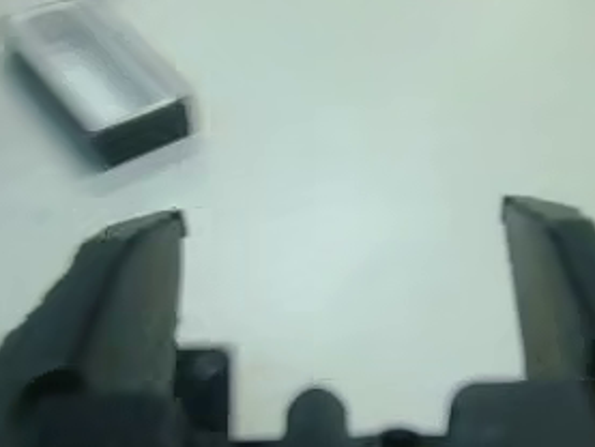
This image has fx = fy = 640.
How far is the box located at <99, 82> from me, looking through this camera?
30.0 cm
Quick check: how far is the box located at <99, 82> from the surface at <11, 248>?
8.6 cm
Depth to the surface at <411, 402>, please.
22.4 cm
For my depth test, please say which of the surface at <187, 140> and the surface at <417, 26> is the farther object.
the surface at <417, 26>
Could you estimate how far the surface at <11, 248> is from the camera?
26.4 cm
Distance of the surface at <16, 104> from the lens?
32.3 cm
